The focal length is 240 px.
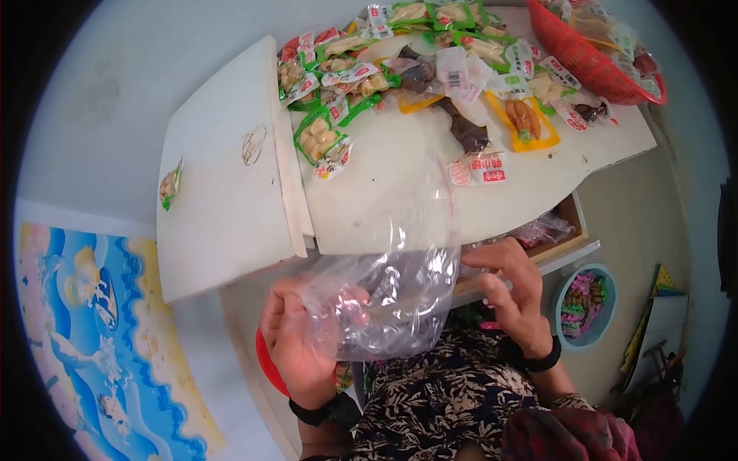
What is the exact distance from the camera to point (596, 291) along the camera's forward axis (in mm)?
628

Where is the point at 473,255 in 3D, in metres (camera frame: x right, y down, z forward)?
(0.120, 0.028, 0.254)

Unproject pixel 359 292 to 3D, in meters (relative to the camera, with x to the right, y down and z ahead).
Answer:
(-0.007, 0.046, 0.172)

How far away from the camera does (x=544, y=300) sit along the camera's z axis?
2.592ft

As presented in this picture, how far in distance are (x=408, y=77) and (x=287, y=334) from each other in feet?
1.088

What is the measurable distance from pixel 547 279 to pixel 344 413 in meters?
0.930

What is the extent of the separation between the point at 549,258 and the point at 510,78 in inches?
11.77

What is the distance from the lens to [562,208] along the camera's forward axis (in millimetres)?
327

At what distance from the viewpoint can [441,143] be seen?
0.298 metres

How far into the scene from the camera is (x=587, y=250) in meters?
0.257

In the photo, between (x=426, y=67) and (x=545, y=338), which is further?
(x=426, y=67)

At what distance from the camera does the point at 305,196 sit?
0.340 metres

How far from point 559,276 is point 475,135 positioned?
839mm

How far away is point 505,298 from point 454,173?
0.168m

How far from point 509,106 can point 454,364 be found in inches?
15.90

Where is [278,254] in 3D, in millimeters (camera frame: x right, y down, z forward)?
(-93, 24, 231)

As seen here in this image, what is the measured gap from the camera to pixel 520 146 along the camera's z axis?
26.5 centimetres

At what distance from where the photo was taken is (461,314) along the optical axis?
422mm

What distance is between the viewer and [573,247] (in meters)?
0.290

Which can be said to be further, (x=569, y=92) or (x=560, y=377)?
(x=569, y=92)
